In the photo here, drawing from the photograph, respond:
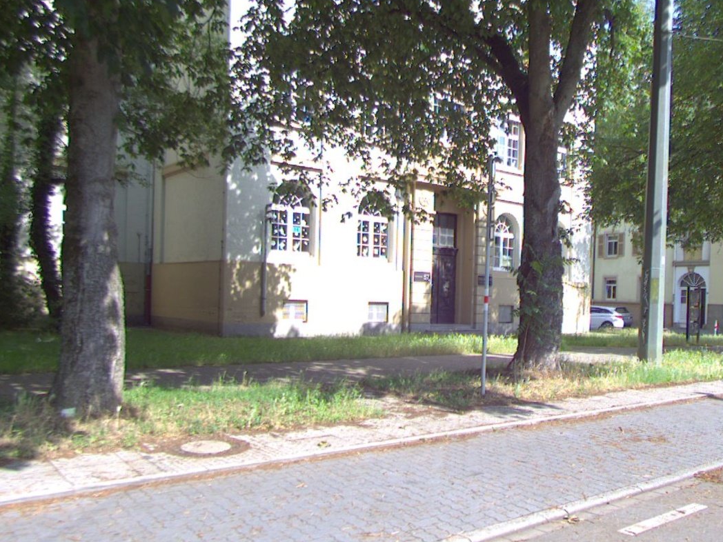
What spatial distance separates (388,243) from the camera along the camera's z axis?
24.8 metres

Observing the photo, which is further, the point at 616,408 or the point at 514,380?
the point at 514,380

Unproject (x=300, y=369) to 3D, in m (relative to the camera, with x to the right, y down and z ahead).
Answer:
(-1.01, 1.62, 11.61)

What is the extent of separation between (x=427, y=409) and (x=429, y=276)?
1673 centimetres

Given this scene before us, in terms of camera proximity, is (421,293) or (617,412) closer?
(617,412)

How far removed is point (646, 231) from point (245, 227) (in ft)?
39.5

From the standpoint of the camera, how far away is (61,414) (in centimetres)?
676

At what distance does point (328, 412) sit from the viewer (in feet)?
25.4

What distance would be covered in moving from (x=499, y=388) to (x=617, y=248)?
142ft

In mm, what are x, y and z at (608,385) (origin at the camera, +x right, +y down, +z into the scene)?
(3925, 1746, 10510)

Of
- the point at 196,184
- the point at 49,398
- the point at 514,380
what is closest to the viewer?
the point at 49,398

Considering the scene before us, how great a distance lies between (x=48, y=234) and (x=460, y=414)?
20.3 m

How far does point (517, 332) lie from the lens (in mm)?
10878

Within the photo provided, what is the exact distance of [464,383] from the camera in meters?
10.4

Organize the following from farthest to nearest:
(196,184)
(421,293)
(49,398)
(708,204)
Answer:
(421,293)
(196,184)
(708,204)
(49,398)

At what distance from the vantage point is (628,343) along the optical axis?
2156 cm

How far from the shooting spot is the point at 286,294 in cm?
2190

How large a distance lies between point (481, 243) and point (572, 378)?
619 inches

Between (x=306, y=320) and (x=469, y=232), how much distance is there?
795 centimetres

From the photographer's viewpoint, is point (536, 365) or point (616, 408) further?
point (536, 365)

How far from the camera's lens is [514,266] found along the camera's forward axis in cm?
1099

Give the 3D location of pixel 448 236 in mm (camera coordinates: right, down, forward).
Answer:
(3453, -1283, 26794)

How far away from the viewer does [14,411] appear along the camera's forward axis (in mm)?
6755
